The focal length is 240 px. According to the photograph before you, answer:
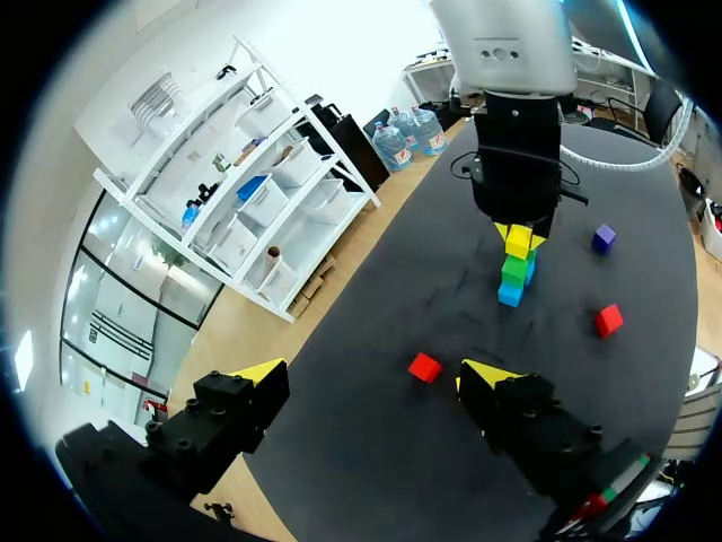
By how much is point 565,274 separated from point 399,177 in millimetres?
1755

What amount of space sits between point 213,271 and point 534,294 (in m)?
1.41

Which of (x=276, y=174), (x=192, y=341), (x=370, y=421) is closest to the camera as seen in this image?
(x=370, y=421)

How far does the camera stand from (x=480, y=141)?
153mm

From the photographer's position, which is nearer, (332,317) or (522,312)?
(522,312)

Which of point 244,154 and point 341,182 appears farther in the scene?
point 341,182

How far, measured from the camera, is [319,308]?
4.951 ft

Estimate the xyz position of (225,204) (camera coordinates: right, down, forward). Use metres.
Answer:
(-1.018, -0.493, 1.366)

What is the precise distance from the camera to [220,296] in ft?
8.11

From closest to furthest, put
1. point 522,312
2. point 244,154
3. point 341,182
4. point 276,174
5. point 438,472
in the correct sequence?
point 438,472, point 522,312, point 244,154, point 276,174, point 341,182

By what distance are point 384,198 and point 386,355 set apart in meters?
1.60

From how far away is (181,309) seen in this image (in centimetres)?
219.7

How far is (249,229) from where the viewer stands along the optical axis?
128.6cm

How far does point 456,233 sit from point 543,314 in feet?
0.71

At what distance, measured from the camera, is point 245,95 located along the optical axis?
1.16 m

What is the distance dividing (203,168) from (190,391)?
229.4 cm

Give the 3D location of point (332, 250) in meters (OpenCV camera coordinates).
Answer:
(-0.300, -0.196, 1.765)

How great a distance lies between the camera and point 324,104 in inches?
59.36

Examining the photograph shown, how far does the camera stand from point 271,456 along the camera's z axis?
0.34 meters

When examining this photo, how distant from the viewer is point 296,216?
70.54 inches

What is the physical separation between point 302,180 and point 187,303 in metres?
2.23

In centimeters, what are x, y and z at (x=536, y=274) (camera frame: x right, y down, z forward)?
(24.6, -0.2, 29.5)

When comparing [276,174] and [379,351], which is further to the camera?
[276,174]
